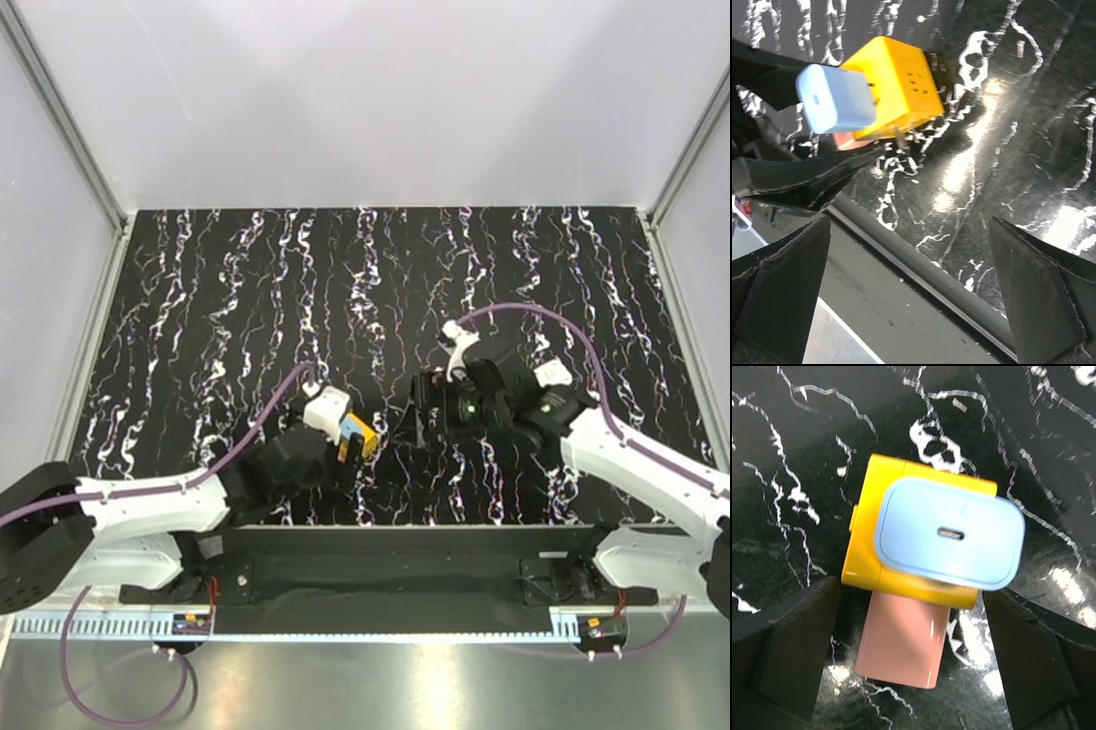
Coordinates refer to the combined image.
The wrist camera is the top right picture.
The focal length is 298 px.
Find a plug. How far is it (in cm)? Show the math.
Position in the image: (834, 97)
Endpoints: (800, 100), (871, 94)
Size in pixels = sqrt((871 - 800)^2 + (100 - 94)^2) = 71 px
Real size ≈ 4.9 cm
Depth = focal length * real size / size in pixels = 298 * 4.9 / 71 = 20.6 cm
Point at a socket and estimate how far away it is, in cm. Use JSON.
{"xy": [893, 79], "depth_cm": 20.6}
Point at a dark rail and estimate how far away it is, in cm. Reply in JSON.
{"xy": [893, 250], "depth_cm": 32.3}
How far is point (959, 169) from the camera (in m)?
0.257
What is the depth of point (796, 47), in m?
0.341
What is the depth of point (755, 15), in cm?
37.2
